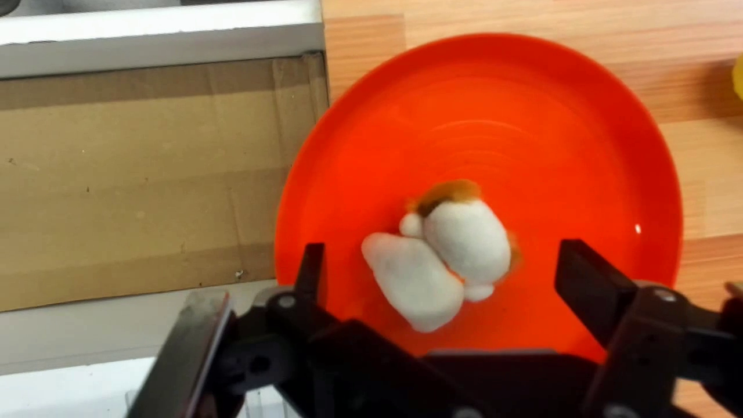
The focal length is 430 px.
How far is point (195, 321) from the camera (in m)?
0.10
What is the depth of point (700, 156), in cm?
22.9
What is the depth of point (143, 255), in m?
0.31
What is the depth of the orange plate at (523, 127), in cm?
19.4
